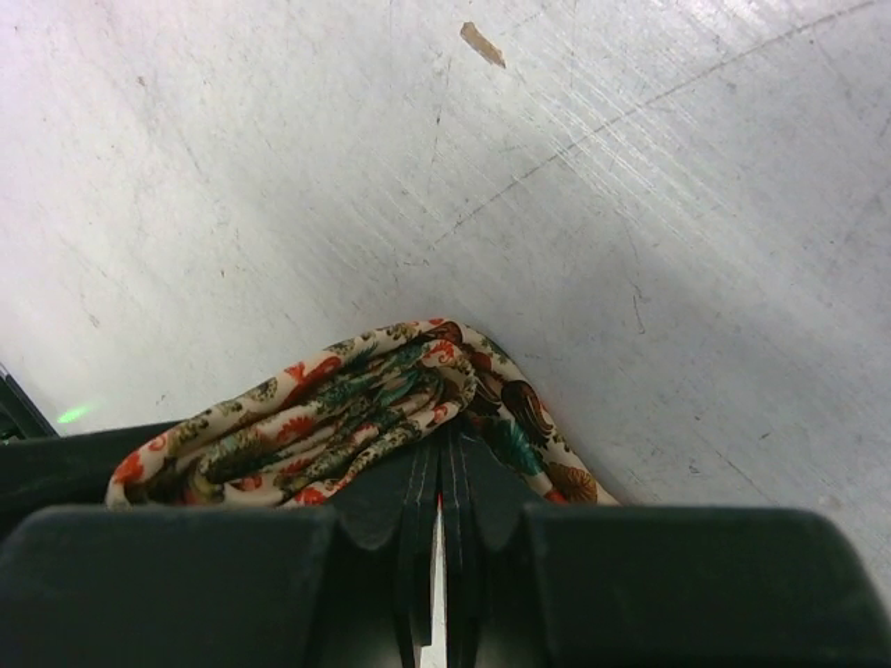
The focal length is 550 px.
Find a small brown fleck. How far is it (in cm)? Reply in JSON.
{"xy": [471, 35], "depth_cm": 11.3}
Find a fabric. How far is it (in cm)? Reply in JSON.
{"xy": [288, 441], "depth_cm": 10.0}
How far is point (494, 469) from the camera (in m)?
0.10
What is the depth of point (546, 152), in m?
0.11
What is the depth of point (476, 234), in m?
0.13
